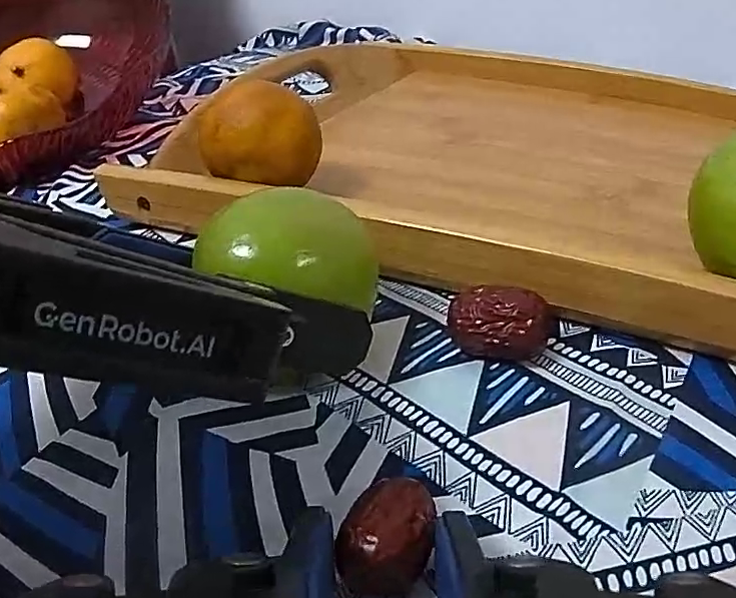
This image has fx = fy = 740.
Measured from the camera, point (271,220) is 20.8 centimeters away.
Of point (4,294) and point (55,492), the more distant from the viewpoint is point (55,492).
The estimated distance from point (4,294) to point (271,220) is 10.9 centimeters.
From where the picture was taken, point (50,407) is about 23.0 centimeters away.
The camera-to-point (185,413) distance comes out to 22.0 centimeters.
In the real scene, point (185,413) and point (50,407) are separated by 5.1 centimeters, point to point.
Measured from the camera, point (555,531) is 17.1 centimeters away.
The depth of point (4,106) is 40.3 centimeters.
